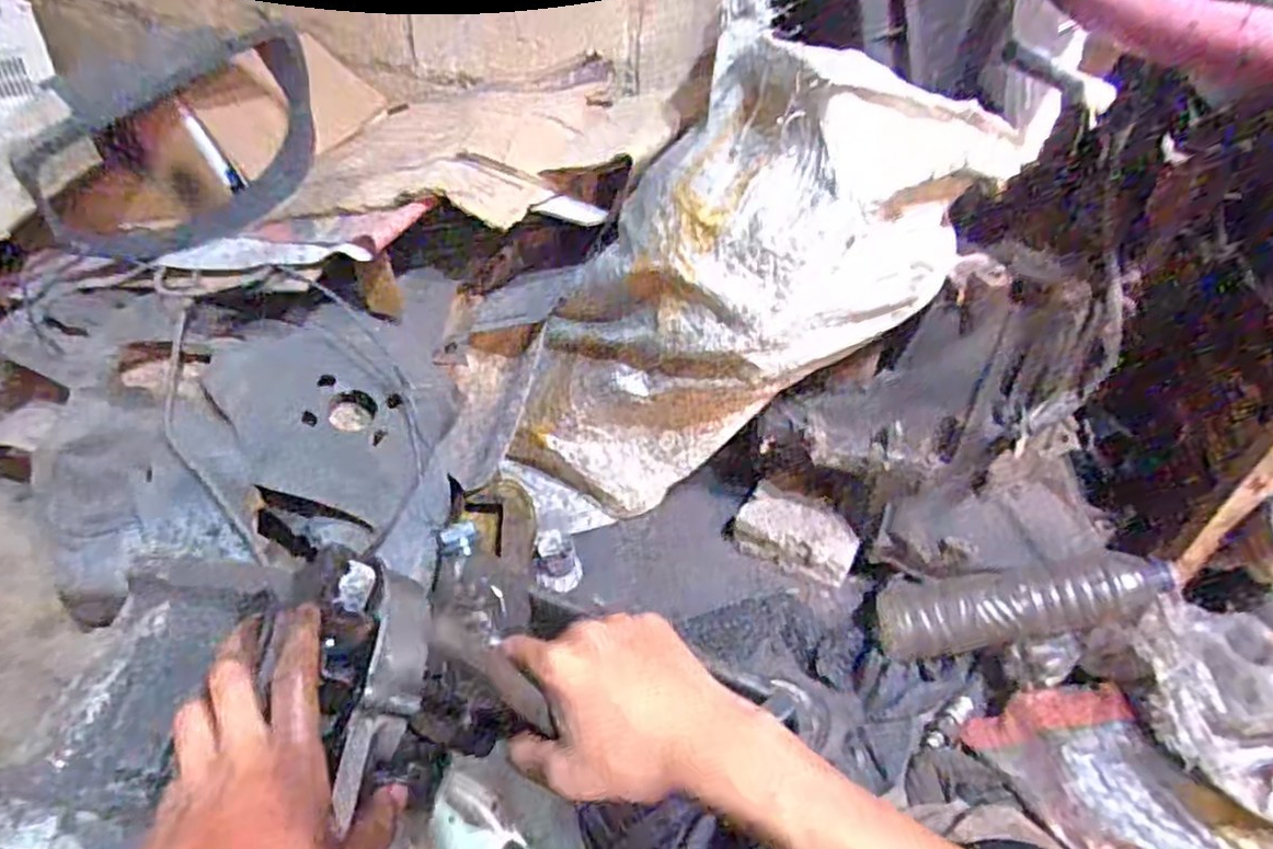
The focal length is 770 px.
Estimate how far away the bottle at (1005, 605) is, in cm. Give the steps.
Endpoints: (872, 626), (1176, 580)
Actual span ≈ 36.2 cm
Span in pixels = √((1176 − 872)² + (626 − 580)²) = 307 px
Depth = focal length × actual span / span in pixels = 770 × 36.2 / 307 = 90.8 cm
